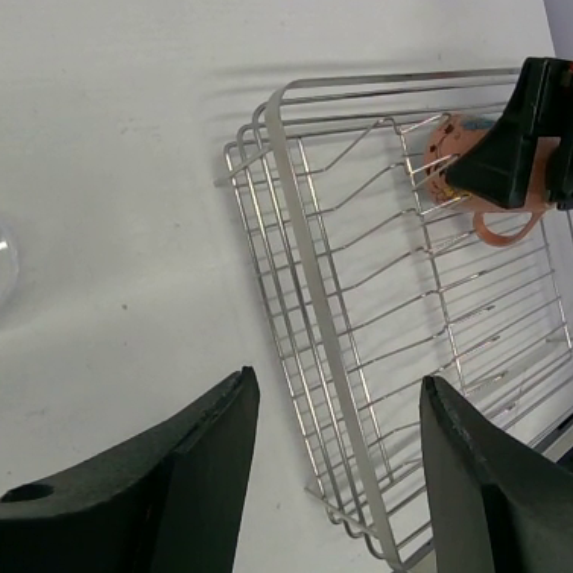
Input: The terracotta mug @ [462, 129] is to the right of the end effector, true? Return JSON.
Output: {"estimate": true}
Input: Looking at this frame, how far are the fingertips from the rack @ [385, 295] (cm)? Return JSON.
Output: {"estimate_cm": 36.5}
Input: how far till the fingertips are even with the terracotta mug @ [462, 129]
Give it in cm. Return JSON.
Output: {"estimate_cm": 33.9}
